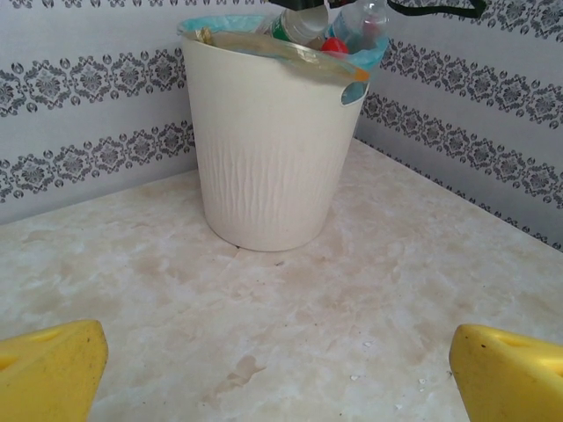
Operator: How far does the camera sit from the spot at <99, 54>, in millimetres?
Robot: 524 mm
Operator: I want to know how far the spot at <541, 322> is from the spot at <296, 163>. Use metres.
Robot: 0.420 m
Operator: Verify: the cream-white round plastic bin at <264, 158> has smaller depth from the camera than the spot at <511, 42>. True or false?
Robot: True
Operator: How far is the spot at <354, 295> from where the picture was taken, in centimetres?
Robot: 50.0 cm
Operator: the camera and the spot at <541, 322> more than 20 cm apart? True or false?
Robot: True
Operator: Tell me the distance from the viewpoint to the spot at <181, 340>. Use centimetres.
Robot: 42.4 cm
